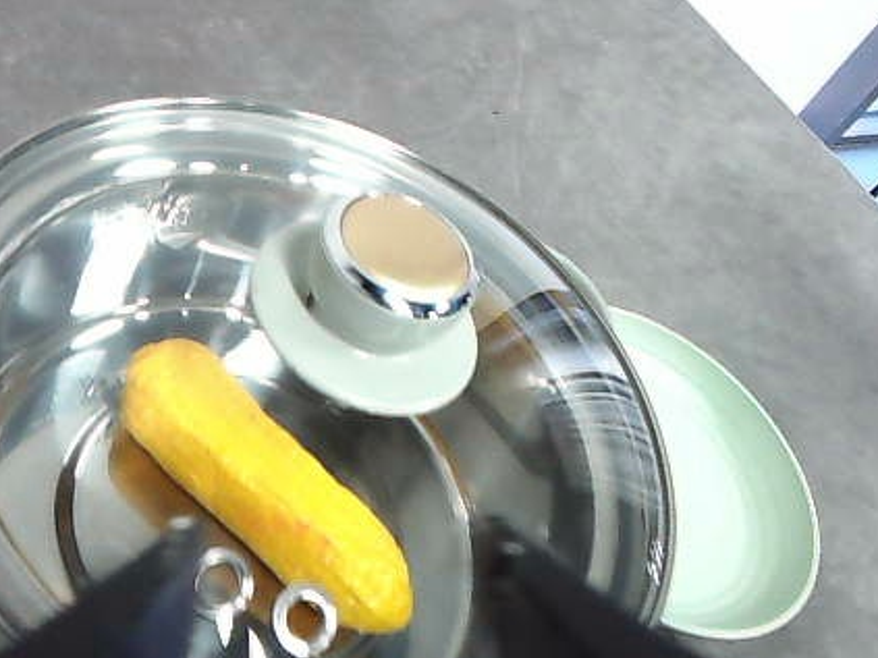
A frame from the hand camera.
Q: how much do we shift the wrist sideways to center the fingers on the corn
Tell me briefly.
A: That's 1.0 in left.
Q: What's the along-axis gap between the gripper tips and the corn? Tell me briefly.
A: Around 6.9 in forward.
